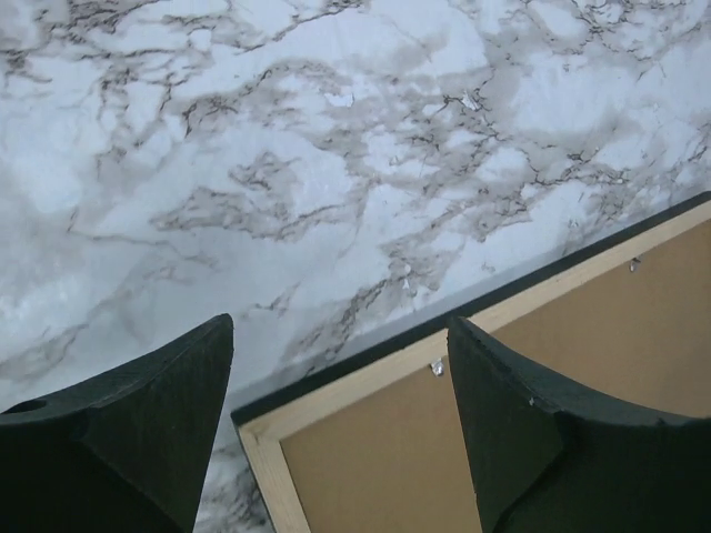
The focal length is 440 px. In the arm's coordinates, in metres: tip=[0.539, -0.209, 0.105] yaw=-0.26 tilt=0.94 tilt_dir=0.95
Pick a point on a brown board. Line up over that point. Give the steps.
Brown board: pixel (381, 466)
Where the gripper would land: (275, 306)
Error right in the picture ≈ 0.060 m
Error up in the picture ≈ -0.093 m
Picture right, in the arm's axes = (cos(yaw), sin(yaw)) = (cos(-0.26), sin(-0.26)) = (0.966, -0.257)
Picture up, in the arm's axes = (-sin(yaw), cos(yaw)) = (0.257, 0.966)
Move = error right × picture right + error up × picture up = 0.060 × (0.966, -0.257) + (-0.093) × (0.257, 0.966) = (0.034, -0.105) m
Goal = tip + move = (0.539, -0.209) + (0.034, -0.105) = (0.573, -0.314) m
Distance to move = √(0.034² + (-0.105)²) = 0.110 m
Already lined up (within 0.02 m)? 0.110 ≥ 0.02, so no
